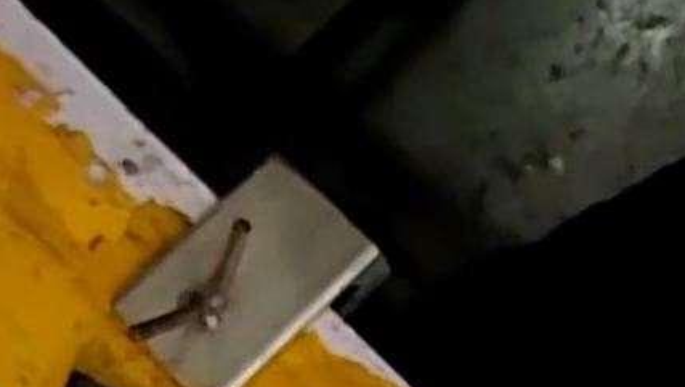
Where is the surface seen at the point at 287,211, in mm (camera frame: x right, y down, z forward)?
(-20, 6, 423)

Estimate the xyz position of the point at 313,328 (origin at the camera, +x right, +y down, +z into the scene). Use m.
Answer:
(-0.010, 0.048, 0.416)

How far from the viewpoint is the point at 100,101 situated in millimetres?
456

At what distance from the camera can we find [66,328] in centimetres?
42.3

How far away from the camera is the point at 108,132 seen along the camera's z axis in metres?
0.45

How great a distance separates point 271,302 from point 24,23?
0.509ft

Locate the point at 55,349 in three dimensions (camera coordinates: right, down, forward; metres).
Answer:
(-0.103, 0.056, 0.421)

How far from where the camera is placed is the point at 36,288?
1.422 ft

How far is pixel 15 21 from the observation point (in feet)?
1.53

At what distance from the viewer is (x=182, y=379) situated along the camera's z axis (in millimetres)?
409

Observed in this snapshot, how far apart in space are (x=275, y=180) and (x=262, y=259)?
0.03 m

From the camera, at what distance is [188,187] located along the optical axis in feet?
1.44

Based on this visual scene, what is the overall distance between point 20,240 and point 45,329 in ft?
0.12

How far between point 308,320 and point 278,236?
1.25 inches

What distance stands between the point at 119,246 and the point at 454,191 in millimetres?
676

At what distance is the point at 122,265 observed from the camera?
1.428 feet

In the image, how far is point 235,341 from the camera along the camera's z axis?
41.1 centimetres

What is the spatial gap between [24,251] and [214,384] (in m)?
0.09
